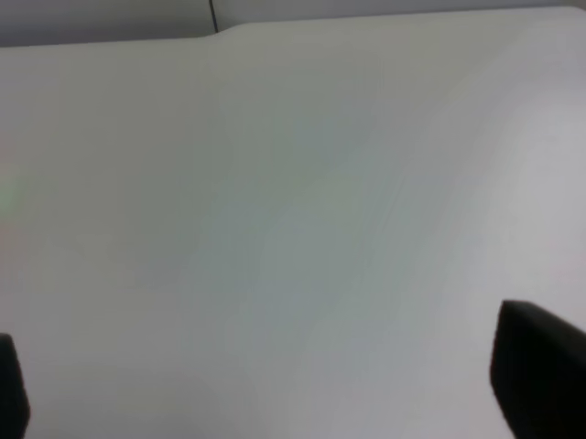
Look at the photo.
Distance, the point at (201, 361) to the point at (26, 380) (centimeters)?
Close to 12.7 centimeters.

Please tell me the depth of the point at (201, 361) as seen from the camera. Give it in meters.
Maybe 0.410 meters.

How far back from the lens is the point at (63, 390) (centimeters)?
Estimated at 40.3 centimeters.

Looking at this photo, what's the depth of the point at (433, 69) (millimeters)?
That's 586 millimeters.

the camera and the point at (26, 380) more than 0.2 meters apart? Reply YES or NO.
YES

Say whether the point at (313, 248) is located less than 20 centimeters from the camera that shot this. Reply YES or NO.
NO

